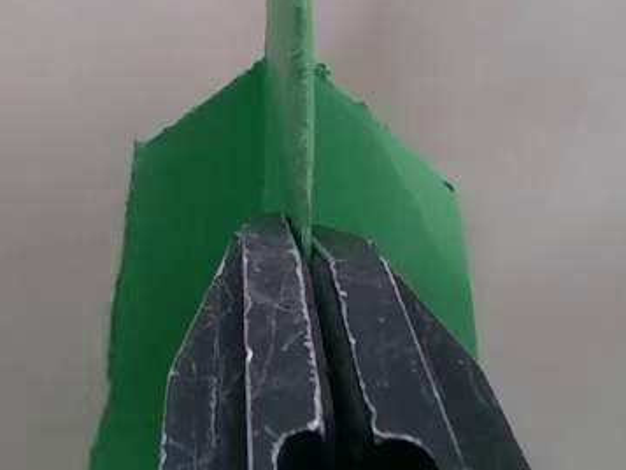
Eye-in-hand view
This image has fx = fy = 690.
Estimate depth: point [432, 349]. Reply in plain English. The distance between the lens and point [432, 349] is 7.0 centimetres.
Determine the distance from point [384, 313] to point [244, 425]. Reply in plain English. distance from point [384, 313] to point [244, 425] is roughly 1.9 centimetres
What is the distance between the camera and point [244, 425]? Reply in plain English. The range from the camera to point [244, 425] is 6.0 centimetres.
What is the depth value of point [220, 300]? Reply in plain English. The depth of point [220, 300] is 7.3 centimetres.
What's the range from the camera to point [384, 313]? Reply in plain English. The distance from the camera to point [384, 313] is 7.2 centimetres.
